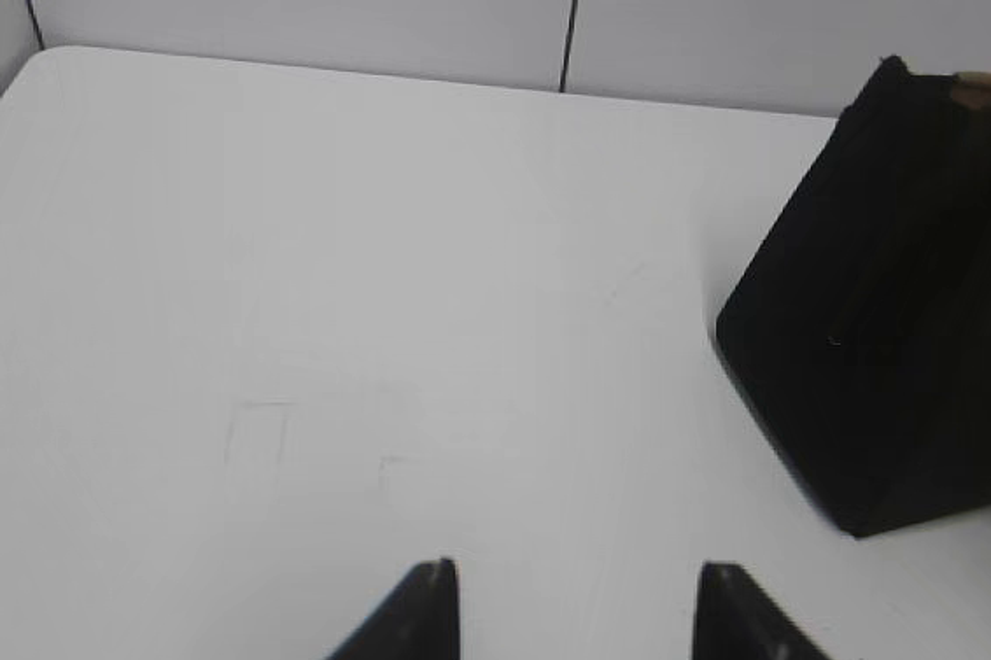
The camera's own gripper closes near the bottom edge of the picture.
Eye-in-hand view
How close are the fingertips to the bag at (913, 317), distance-wise? I'd put it at 0.282m.
